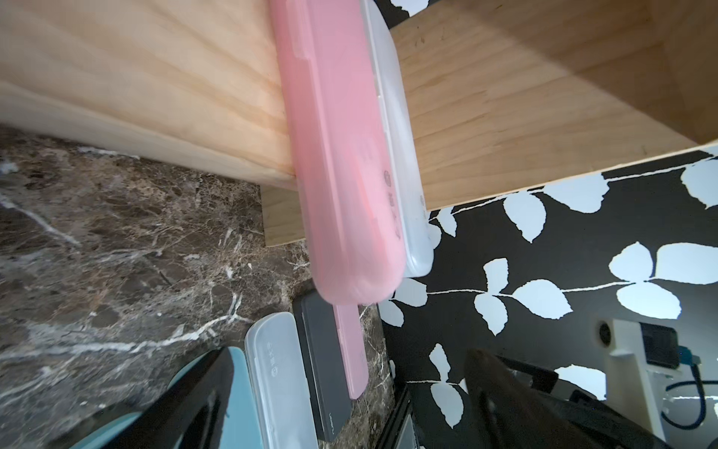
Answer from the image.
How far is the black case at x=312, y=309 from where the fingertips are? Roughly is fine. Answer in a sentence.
It measures 308 mm.
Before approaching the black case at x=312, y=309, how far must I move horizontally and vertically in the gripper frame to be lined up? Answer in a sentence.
You'd move 61 mm left and 203 mm down.
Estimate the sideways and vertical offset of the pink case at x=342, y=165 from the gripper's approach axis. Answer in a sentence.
Shift 4 mm left and 60 mm up.
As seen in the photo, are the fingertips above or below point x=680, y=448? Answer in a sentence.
The fingertips appear above point x=680, y=448 in the photo.
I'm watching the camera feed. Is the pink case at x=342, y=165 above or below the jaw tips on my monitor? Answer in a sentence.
The pink case at x=342, y=165 appears above the jaw tips in the photo.
